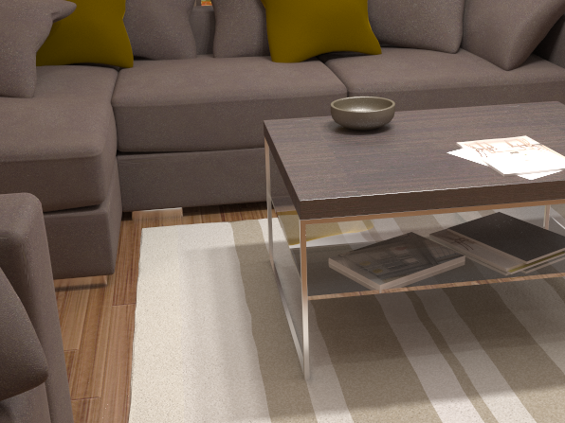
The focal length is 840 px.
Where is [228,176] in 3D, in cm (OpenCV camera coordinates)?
(-23, -15, 363)

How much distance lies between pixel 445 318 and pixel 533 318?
281 millimetres

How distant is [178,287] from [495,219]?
1.13 meters

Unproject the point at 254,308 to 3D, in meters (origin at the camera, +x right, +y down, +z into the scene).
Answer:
(-0.09, 0.33, 2.84)

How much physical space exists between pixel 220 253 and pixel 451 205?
125 cm

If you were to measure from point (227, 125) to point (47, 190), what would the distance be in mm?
920

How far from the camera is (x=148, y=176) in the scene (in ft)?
11.8

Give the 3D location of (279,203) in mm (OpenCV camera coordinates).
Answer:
(-12, -27, 3033)

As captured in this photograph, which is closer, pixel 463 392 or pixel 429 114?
pixel 463 392

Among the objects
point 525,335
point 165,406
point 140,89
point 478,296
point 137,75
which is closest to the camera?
point 165,406

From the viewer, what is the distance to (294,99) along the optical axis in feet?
11.6

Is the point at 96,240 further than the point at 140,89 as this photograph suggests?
No

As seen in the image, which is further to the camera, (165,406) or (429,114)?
(429,114)

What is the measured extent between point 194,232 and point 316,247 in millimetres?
986

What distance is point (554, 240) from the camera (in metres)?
2.59

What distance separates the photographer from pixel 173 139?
353 centimetres

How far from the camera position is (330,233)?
2.76 m

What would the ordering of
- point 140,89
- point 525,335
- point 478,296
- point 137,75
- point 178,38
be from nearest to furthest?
point 525,335
point 478,296
point 140,89
point 137,75
point 178,38

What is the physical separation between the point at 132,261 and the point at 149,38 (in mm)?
1414

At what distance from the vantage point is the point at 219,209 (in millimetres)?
3768

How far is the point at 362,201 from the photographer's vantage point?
88.3 inches

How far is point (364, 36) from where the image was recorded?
4.04 metres

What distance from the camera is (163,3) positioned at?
4.20 m
